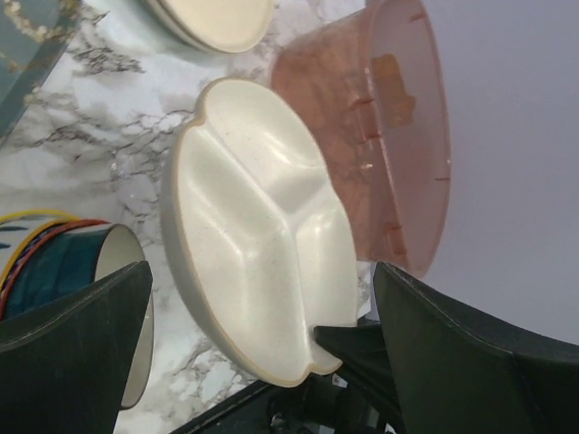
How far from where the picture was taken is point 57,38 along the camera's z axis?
31.0cm

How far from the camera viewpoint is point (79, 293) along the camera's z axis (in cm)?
10.8

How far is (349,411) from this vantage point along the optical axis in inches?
21.98

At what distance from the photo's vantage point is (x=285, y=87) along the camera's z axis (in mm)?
545

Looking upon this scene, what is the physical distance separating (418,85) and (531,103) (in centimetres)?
20.2

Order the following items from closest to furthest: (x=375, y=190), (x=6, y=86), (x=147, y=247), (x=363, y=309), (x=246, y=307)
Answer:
1. (x=246, y=307)
2. (x=6, y=86)
3. (x=147, y=247)
4. (x=375, y=190)
5. (x=363, y=309)

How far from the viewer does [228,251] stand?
25.3 centimetres

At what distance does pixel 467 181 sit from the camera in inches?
31.02

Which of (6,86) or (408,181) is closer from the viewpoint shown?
(6,86)

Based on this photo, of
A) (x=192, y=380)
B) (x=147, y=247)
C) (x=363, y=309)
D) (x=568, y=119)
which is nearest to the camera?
(x=147, y=247)

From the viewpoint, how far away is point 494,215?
763mm

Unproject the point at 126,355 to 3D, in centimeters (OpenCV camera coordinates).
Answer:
(-5.2, 4.4, 12.5)

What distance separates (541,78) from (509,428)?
0.818 m

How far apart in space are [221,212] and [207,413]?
12.68 inches

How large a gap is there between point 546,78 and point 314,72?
1.548 ft

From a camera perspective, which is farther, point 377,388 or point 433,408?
point 377,388

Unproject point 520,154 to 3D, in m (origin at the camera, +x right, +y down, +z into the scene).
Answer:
(0.421, -0.114, 0.736)

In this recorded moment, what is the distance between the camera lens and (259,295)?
0.265m

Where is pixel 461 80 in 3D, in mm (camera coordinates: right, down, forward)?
(336, -266, 788)

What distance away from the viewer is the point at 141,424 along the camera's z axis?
38.8 cm

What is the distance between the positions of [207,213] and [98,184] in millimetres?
167

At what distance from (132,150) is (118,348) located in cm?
29.6

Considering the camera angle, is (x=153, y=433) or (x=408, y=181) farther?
(x=408, y=181)
